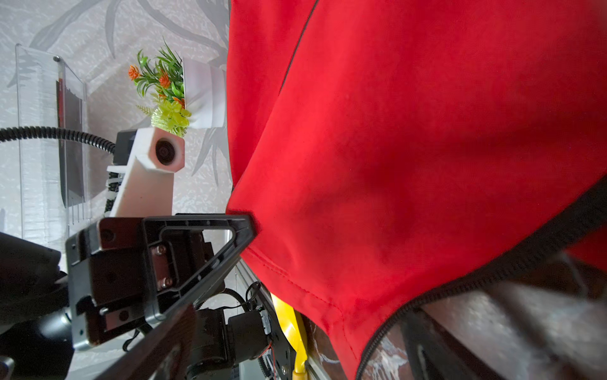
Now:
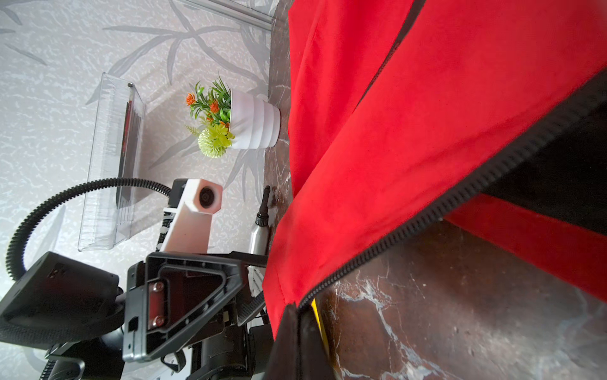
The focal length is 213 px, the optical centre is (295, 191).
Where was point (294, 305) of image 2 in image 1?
on the gripper
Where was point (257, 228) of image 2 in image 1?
hidden
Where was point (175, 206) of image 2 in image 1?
moved
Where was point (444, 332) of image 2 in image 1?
hidden
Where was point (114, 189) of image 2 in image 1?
[58, 185]
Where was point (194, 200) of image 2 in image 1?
moved
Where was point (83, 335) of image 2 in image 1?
moved
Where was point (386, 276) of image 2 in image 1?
hidden
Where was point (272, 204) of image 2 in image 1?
hidden
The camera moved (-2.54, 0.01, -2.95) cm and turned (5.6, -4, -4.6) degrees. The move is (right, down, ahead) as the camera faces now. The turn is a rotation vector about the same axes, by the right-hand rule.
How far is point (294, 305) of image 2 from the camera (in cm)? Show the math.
Match in image 1: it moves with the camera, so can't triangulate
Depth: about 9.0 cm
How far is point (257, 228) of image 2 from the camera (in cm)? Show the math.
Match in image 1: hidden, so can't triangulate
Depth: about 51.4 cm
